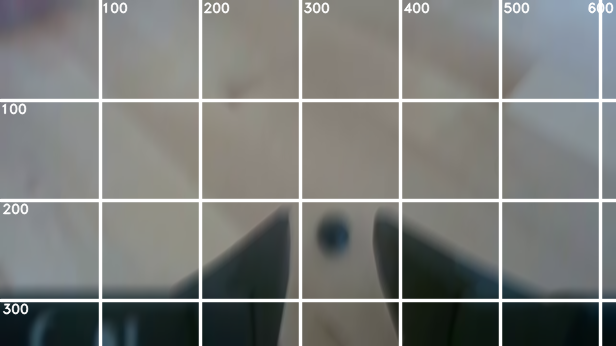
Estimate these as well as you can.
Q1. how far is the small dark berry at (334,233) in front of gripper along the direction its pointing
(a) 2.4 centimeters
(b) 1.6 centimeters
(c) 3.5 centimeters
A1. (c)

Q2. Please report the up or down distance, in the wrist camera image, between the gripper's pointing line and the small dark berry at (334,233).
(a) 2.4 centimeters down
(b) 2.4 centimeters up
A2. (a)

